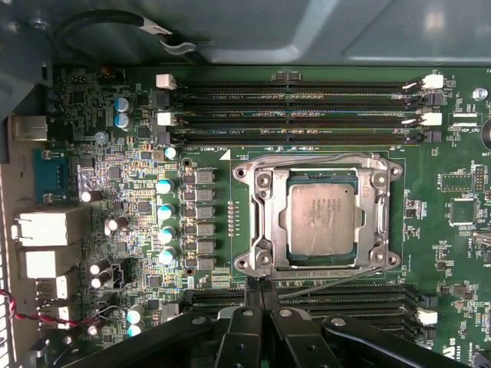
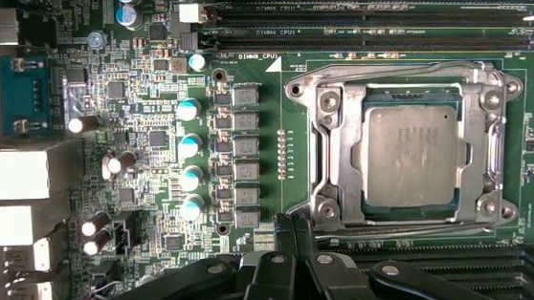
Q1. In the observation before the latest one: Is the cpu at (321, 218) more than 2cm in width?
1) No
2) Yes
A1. 2

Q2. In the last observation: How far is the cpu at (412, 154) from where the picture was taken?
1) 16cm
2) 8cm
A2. 1

